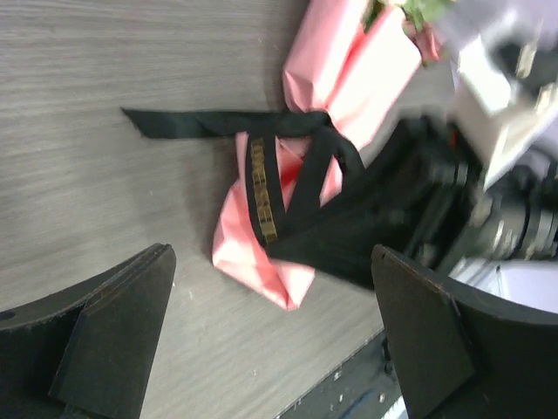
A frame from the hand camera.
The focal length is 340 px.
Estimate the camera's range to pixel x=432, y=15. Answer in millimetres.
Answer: approx. 468 millimetres
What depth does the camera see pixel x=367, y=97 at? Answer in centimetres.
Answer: approx. 37.6 centimetres
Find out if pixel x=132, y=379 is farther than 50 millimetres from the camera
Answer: yes
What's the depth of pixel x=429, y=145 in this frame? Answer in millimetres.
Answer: approx. 161 millimetres
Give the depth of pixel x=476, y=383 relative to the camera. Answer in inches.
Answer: approx. 2.9 inches
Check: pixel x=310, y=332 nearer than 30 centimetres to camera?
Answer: no
